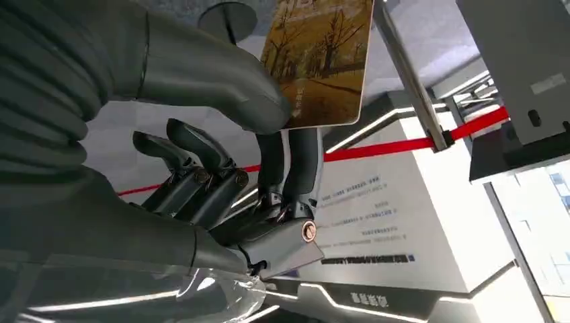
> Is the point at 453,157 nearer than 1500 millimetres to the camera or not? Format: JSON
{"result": false}
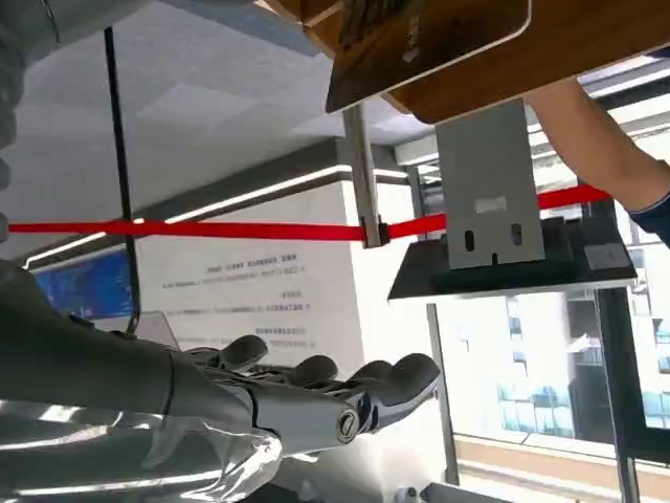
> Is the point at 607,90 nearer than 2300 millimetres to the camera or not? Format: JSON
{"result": false}
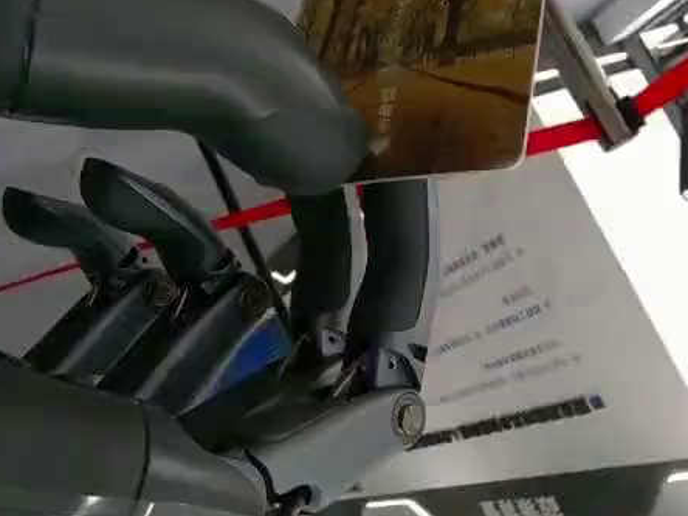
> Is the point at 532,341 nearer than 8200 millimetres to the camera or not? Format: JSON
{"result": true}
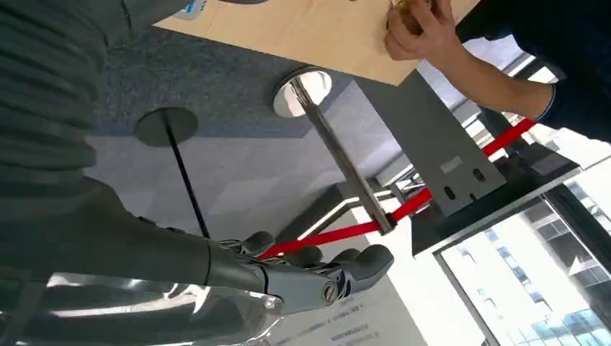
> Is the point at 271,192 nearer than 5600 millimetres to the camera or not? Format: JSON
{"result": true}
